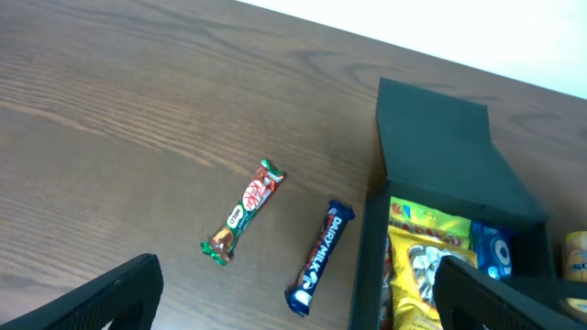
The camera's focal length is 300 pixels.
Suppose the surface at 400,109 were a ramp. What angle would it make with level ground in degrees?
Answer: 0
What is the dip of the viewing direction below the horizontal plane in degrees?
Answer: 63
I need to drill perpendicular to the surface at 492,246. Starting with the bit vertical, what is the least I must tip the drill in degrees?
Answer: 14
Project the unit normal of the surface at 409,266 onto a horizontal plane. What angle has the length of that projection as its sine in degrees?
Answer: 8
